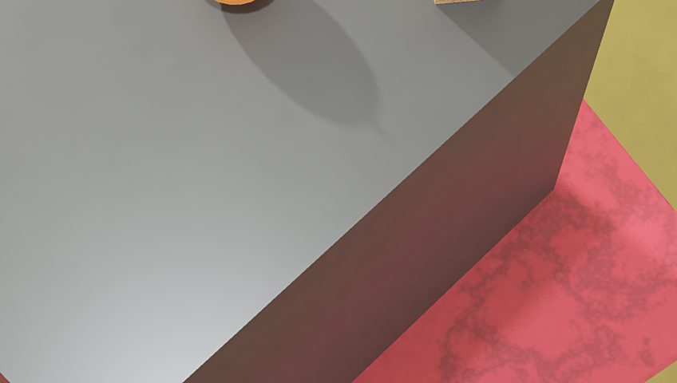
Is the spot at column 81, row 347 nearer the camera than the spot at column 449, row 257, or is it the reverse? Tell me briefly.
Looks like the spot at column 81, row 347.
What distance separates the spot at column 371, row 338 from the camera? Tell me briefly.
1.34 meters, roughly.
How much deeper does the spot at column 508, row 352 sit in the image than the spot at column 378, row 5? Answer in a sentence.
The gap is 0.28 meters.
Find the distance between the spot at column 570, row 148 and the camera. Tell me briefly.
About 1.50 meters from the camera.
